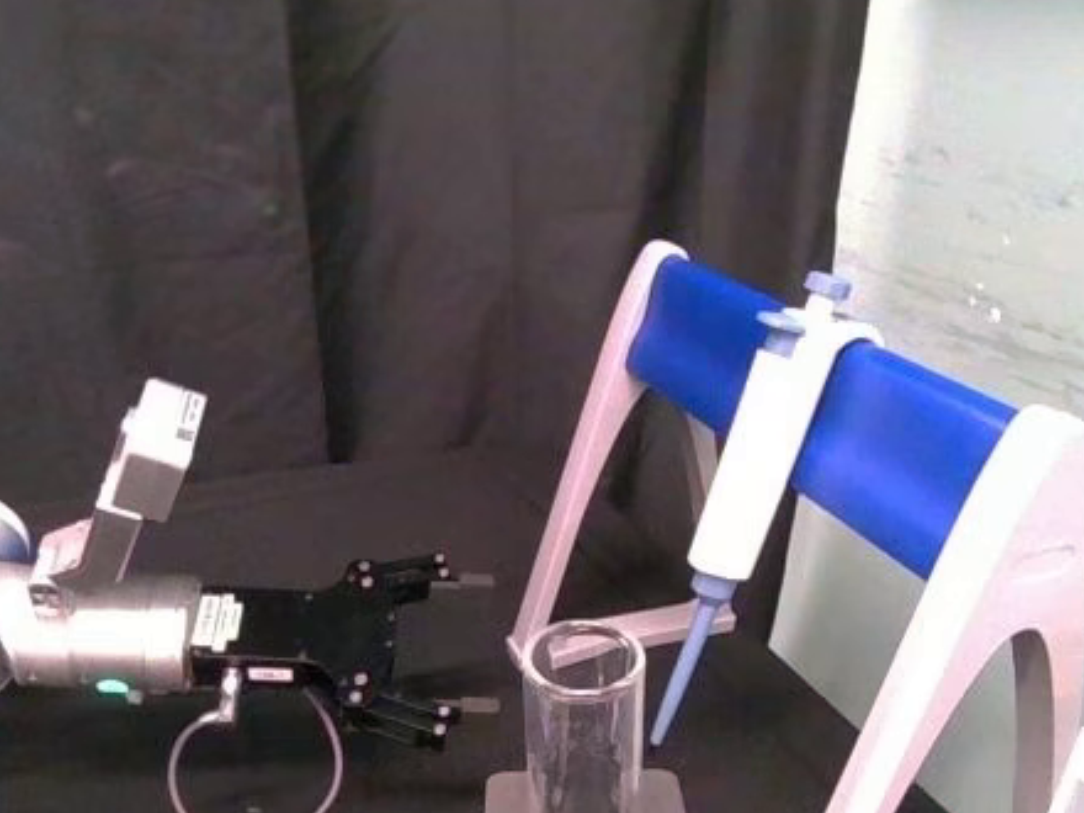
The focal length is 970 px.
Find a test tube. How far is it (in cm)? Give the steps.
Position in the image: (585, 671)
Edges: (533, 810), (639, 810)
Size in the image = 639 - 533 = 106 px
Physical size ~ 1.5 cm
Distance = focal length * physical size / size in the image = 970 * 1.5 / 106 = 13.7 cm
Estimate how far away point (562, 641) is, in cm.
13.9
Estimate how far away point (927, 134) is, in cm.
82.8
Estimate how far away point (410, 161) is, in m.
0.817
